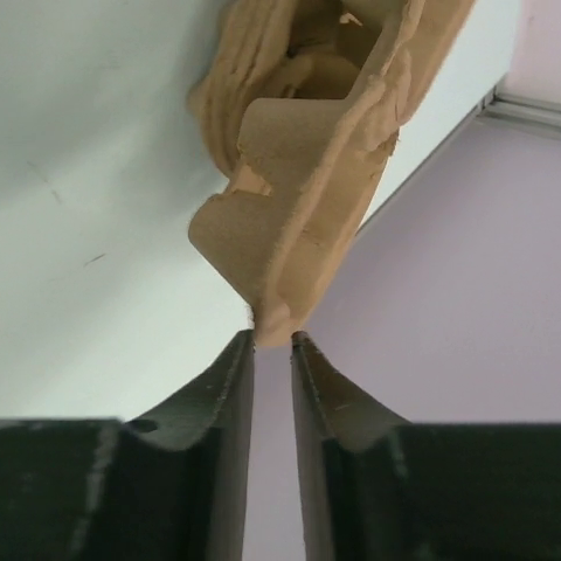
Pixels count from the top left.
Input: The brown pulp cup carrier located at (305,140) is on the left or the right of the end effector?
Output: right
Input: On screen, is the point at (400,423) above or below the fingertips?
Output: below
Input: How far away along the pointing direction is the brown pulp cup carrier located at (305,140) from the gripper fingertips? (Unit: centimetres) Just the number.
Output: 5
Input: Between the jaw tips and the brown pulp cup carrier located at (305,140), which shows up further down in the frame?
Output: the jaw tips
